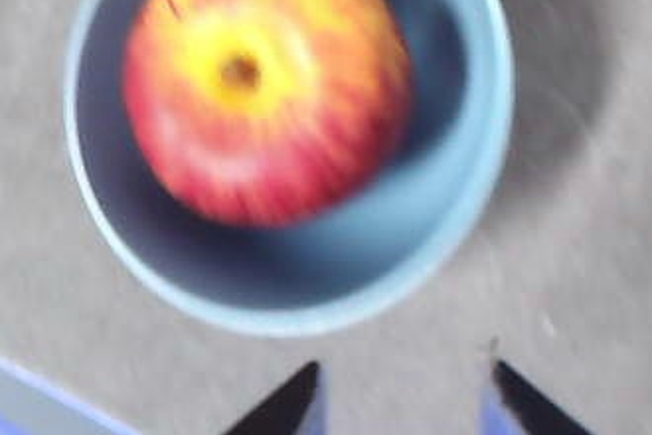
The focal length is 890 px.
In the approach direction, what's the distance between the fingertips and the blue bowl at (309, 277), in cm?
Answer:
11.1 centimeters.
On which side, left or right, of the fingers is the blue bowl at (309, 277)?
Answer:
Left.
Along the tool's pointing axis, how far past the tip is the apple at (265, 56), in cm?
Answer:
10.3 centimeters.
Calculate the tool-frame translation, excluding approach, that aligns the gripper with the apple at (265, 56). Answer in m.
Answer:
Left: 0.035 meters; up: 0.029 meters.
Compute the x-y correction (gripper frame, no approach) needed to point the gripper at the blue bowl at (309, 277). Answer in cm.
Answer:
Left: 2.8 centimeters; down: 3.5 centimeters.
